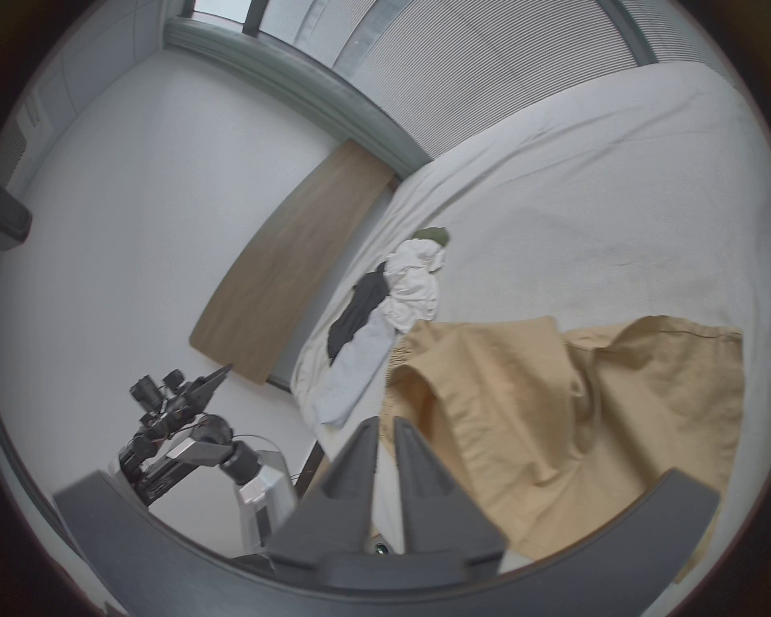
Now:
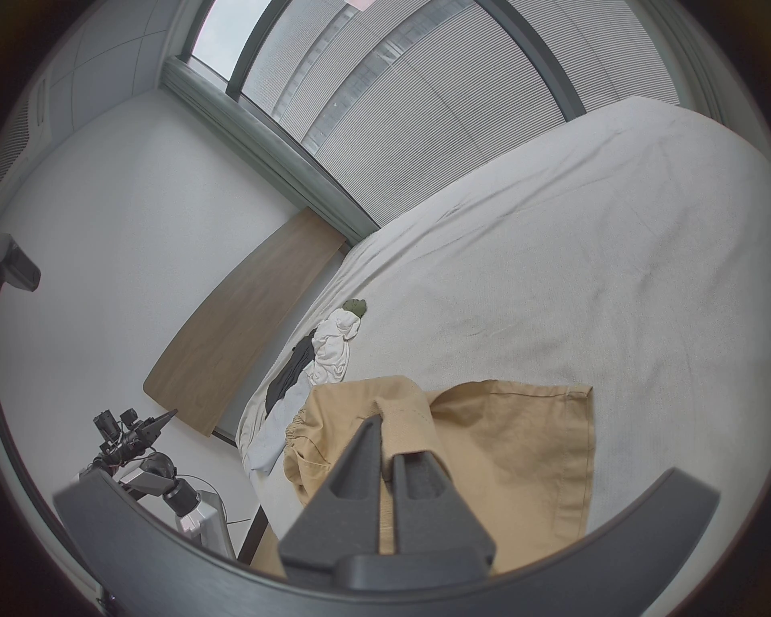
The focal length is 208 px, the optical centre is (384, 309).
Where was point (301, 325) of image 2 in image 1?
[357, 262]
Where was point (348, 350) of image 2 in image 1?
[436, 283]
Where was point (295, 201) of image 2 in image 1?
[336, 133]
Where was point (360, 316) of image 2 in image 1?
[443, 245]
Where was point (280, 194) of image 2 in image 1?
[318, 127]
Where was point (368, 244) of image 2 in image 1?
[425, 174]
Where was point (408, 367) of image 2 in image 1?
[541, 300]
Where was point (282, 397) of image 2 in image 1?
[350, 339]
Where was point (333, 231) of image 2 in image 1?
[381, 164]
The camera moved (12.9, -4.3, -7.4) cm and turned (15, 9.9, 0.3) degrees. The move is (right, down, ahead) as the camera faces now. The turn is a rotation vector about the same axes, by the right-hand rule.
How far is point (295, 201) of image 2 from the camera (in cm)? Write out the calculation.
Match in image 1: (336, 133)
Lens distortion: too large to triangulate
Depth: about 138.4 cm
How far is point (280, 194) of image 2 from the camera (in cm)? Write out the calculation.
Match in image 1: (318, 127)
Lens distortion: too large to triangulate
Depth: about 136.0 cm
